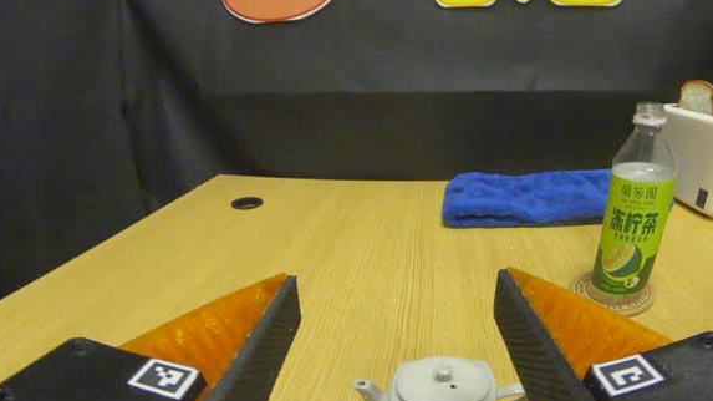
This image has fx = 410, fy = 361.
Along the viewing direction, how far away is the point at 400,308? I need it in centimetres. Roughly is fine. 37 cm
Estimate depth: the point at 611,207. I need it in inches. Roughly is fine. 11 in
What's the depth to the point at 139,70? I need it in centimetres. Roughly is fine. 75 cm
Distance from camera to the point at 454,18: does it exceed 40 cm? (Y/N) Y
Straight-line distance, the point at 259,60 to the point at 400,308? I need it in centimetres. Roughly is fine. 56 cm
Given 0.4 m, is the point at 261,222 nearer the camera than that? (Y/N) N
